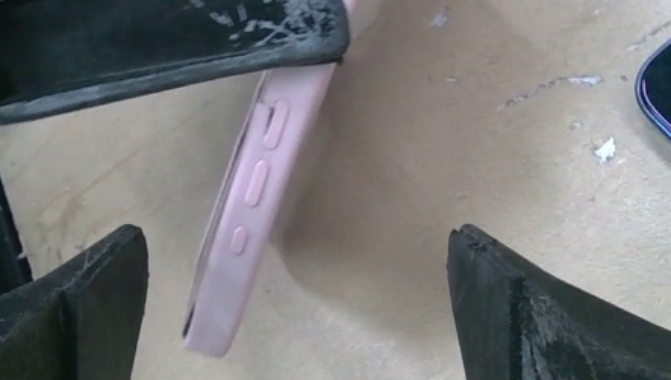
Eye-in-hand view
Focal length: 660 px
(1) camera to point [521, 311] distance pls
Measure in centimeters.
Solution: about 10 centimeters
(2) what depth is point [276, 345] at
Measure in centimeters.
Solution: about 23 centimeters
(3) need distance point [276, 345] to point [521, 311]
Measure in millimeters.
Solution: about 146 millimeters
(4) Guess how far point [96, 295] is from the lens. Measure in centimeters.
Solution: about 11 centimeters
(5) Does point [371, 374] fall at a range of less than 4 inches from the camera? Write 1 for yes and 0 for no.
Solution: 0
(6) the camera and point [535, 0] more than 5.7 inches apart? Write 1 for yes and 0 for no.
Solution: 1
